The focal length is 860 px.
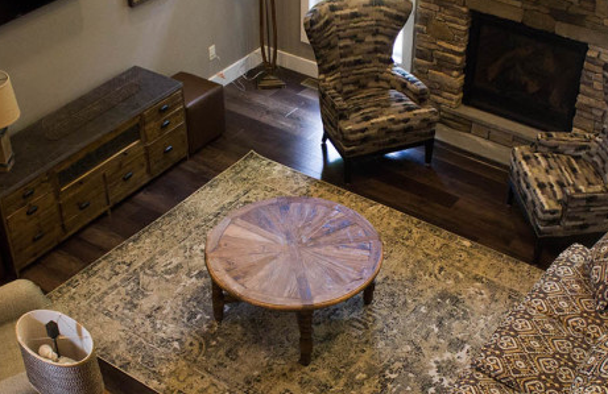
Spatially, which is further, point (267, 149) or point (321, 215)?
point (267, 149)

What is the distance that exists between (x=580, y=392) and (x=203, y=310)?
92.0 inches

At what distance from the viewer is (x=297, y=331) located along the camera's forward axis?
16.4 feet

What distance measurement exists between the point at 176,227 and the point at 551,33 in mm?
2930

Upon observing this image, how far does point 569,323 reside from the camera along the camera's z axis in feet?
14.6

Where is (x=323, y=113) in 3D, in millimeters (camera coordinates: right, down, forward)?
(145, -610, 6350)

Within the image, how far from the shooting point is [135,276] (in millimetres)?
5367

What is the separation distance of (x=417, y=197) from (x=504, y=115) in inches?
40.6

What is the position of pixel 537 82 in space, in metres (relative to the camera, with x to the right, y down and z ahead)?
(1.71, -0.84, 6.32)

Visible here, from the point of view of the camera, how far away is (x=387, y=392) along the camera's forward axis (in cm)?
460

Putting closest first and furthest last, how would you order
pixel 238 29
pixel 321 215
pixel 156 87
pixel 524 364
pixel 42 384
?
pixel 42 384 < pixel 524 364 < pixel 321 215 < pixel 156 87 < pixel 238 29

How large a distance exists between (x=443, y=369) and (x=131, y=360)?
175cm

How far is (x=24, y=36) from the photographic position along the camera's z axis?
540cm

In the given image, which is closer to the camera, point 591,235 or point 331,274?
point 331,274

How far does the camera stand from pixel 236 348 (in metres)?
4.86

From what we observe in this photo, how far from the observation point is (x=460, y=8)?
6.30 metres

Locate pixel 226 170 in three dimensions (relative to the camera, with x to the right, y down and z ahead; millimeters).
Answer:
(-574, -193, 6338)

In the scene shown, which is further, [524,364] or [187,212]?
[187,212]

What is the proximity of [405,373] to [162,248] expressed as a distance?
1.83 metres

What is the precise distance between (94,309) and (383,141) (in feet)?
7.66

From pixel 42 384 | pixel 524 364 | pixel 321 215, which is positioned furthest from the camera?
pixel 321 215

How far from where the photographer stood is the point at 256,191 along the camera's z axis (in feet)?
20.0

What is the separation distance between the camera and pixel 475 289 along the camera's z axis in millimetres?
5294
